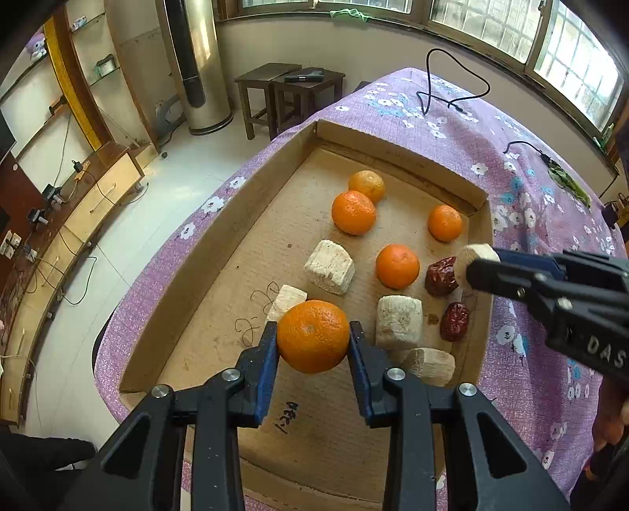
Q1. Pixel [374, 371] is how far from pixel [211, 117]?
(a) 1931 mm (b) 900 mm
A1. a

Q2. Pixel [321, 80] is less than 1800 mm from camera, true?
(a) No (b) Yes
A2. b

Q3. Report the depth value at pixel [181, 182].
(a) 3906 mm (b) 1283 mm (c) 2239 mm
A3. b

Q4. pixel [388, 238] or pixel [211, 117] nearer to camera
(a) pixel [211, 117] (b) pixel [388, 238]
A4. b

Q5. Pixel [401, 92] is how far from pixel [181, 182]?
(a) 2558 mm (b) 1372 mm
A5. b

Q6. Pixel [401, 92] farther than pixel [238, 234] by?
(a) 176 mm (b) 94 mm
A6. a

